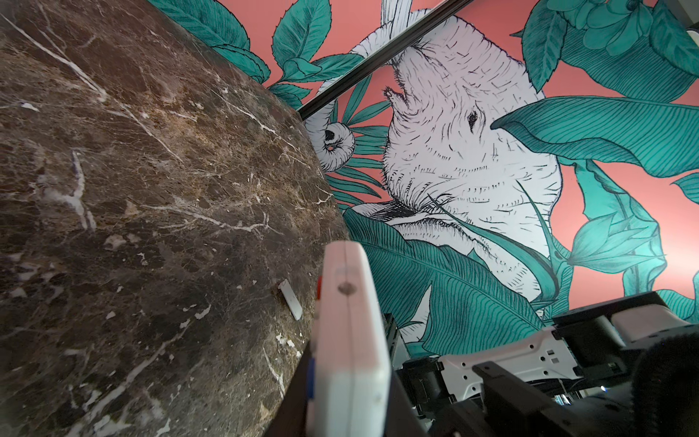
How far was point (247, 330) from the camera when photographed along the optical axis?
30.1cm

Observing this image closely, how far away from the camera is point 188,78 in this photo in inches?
15.87

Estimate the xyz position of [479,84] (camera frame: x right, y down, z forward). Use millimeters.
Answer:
(409, -351, 727)

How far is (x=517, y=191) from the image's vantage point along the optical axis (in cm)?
69.1

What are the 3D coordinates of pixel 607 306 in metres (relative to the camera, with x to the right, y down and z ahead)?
(0.368, 0.125, 0.340)

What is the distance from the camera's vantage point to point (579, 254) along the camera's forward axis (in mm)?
647

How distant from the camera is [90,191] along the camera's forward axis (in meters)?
0.218

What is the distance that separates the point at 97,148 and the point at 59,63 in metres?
0.087

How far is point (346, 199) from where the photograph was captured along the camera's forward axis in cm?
87.0

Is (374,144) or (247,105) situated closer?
(247,105)

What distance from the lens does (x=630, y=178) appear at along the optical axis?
606 mm

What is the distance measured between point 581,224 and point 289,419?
86.7 centimetres

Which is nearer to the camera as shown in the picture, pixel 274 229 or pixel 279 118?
pixel 274 229

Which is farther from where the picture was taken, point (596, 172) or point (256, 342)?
point (596, 172)

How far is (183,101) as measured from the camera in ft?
1.206

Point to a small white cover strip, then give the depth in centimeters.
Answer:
(290, 304), 38.5 centimeters

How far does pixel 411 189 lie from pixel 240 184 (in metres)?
0.553

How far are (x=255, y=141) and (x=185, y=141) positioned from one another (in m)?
0.177
